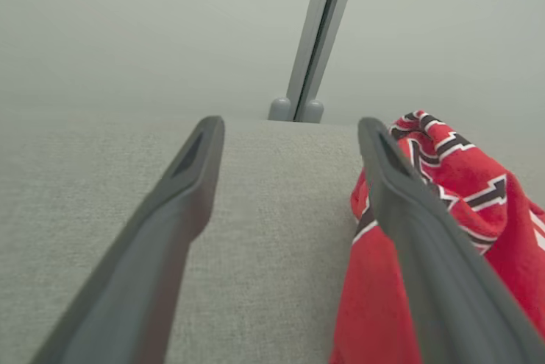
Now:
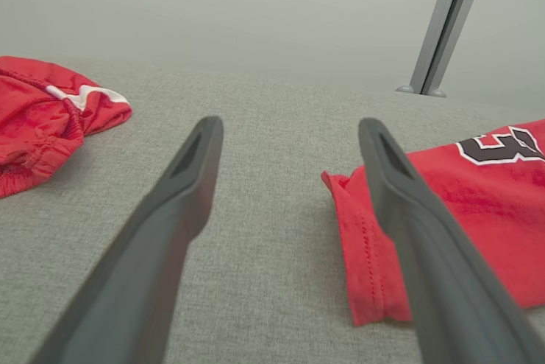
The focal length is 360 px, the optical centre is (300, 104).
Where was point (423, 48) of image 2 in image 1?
[296, 58]
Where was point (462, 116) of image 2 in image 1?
[322, 155]
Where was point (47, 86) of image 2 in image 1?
out of view
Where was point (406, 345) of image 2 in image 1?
out of view
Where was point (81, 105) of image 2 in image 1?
out of view
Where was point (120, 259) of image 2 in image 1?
on the gripper
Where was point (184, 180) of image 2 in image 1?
on the gripper
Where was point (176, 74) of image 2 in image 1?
out of view
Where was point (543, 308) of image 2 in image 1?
out of view
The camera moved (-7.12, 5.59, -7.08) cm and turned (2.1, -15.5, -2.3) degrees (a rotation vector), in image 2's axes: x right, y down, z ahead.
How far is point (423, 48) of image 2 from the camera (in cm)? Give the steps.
In image 1: (296, 58)
Lens distortion: small
Without the rotation = (296, 58) rotated by (-2.1, 15.5, 2.3) degrees = (397, 72)
Disparity in x = 397 - 423 = -26 px
Pixels from centre = 397 - 300 = 97 px
Depth = (focal length * move right - pixels from centre * move ahead) / disparity = (360 * (-7.12) - 97 * (-7.08)) / (-26) = (-2563.2 - (-686.76)) / (-26) = -1876.44 / (-26) = 72.2 cm
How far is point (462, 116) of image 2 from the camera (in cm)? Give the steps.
In image 1: (322, 155)
Lens distortion: small
Without the rotation = (322, 155) rotated by (-2.1, 15.5, 2.3) degrees = (422, 175)
Disparity in y = 175 - 116 = 59 px
Pixels from centre = 175 - 104 = 71 px
Depth = (focal length * move down - pixels from centre * move ahead) / disparity = (360 * 5.59 - 71 * (-7.08)) / 59 = (2012.4 - (-502.68)) / 59 = 2515.08 / 59 = 42.6 cm
